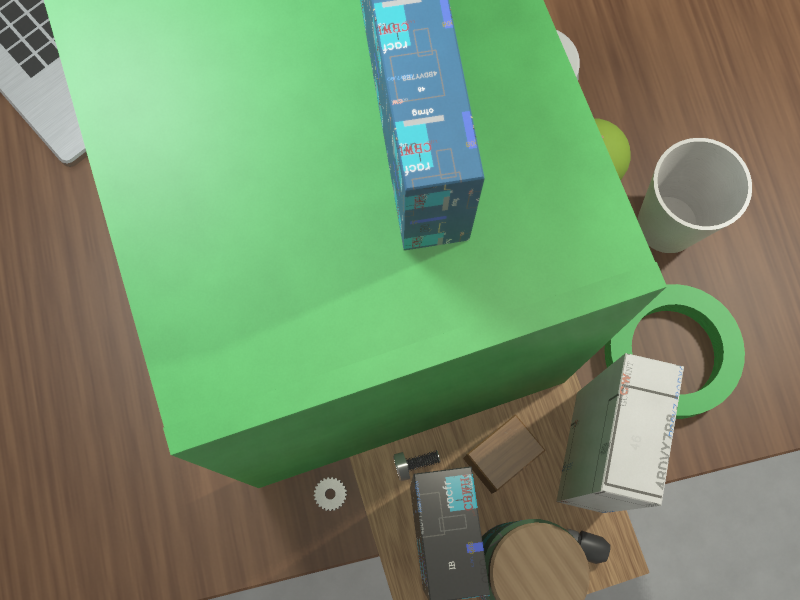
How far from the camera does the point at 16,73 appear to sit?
85.1 centimetres

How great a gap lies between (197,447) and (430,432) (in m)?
0.336

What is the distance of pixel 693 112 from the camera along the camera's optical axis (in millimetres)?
858

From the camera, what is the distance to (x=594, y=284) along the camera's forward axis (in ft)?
1.618

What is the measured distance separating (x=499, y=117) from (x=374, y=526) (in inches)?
15.15

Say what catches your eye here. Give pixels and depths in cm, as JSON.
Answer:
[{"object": "cup", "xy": [693, 194], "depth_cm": 81.5}, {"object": "bolt", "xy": [413, 463], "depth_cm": 76.3}]

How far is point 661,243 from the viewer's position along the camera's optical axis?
2.625 feet

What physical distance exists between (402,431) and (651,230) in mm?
270

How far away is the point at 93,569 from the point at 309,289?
39.8 cm

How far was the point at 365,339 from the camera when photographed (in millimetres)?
486

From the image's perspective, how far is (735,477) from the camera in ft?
5.027

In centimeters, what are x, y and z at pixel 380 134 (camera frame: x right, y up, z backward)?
(-1.1, 9.0, -51.4)

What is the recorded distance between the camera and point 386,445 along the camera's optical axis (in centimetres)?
78.2

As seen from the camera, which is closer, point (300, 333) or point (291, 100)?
point (300, 333)

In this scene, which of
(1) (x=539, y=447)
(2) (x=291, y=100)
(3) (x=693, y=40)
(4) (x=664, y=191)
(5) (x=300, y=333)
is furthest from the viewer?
(3) (x=693, y=40)

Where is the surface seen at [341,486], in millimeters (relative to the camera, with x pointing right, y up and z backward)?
(-47, -151, -765)

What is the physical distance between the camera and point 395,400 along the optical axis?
55.5 centimetres

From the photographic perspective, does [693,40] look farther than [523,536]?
Yes
